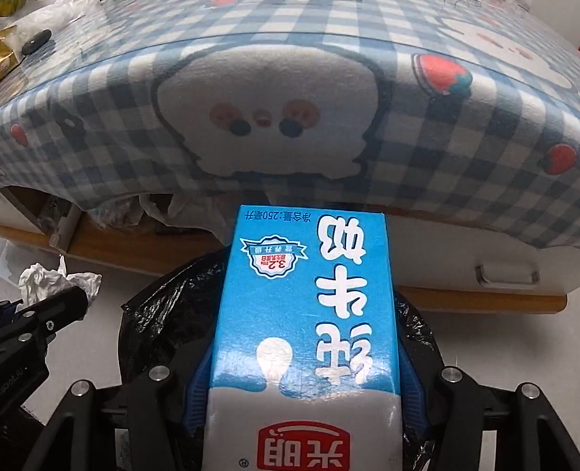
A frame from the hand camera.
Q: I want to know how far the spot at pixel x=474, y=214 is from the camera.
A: 6 in
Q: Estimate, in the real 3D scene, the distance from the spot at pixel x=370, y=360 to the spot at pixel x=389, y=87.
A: 4 in
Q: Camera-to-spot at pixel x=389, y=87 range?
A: 4 in
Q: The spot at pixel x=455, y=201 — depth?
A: 6 in
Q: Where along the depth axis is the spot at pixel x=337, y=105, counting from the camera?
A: 4 in
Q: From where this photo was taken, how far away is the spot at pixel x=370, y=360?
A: 3 in
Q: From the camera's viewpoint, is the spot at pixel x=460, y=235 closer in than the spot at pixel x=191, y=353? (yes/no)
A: no
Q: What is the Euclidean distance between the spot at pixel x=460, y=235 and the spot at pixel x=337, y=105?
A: 8 in
